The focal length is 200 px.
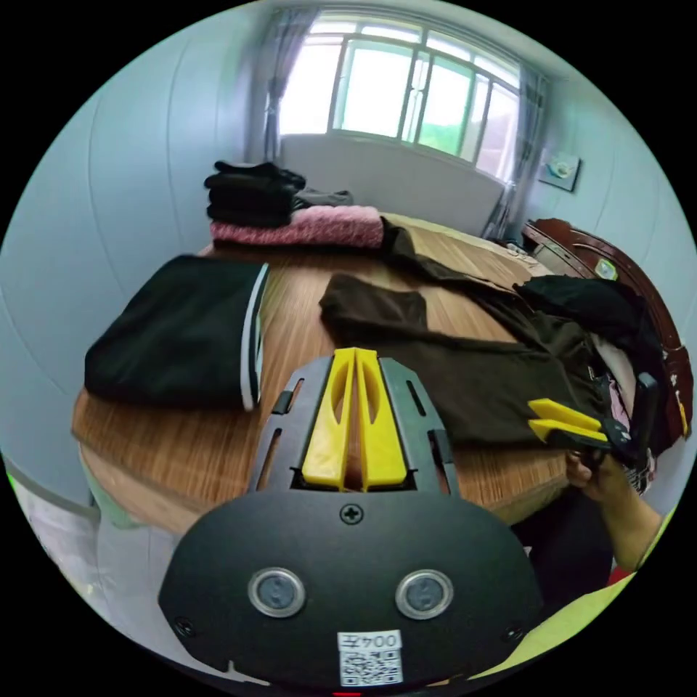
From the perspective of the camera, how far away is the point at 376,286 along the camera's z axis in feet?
1.557

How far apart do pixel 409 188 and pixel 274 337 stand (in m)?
2.098

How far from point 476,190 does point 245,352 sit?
253.8 cm

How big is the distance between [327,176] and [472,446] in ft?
7.269

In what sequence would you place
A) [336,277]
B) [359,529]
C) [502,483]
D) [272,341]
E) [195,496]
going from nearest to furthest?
[359,529] < [195,496] < [502,483] < [272,341] < [336,277]

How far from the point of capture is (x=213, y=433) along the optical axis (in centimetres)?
21.8

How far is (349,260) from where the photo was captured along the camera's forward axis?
0.588 m

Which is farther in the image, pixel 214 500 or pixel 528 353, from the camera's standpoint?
pixel 528 353

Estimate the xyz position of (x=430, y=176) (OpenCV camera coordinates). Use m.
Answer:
(0.770, -1.713, 1.438)

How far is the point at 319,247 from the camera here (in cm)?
57.3

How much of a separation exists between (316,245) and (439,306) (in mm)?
399

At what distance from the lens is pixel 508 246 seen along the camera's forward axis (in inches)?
54.13

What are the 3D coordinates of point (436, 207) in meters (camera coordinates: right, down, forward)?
(0.879, -1.498, 1.658)

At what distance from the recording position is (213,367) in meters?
0.229

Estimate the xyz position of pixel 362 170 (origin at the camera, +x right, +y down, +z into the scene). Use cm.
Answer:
(11.4, -170.4, 143.6)

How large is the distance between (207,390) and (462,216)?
8.301ft

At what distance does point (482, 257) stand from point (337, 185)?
58.76 inches

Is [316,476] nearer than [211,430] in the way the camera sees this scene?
Yes

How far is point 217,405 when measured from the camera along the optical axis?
0.231m

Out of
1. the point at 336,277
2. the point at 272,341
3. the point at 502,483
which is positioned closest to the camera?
the point at 502,483

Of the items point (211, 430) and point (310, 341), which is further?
point (310, 341)

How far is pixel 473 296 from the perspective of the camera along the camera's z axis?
54.8 centimetres

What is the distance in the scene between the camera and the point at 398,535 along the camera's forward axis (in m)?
0.040
